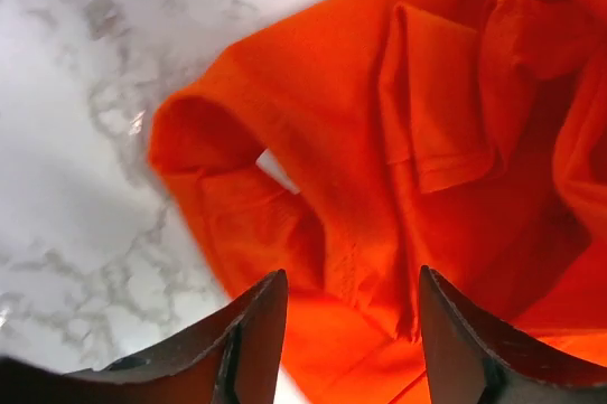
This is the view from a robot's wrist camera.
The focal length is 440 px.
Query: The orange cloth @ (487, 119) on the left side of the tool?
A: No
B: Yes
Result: A: No
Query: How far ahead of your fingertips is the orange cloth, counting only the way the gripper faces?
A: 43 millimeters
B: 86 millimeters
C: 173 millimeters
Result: B: 86 millimeters
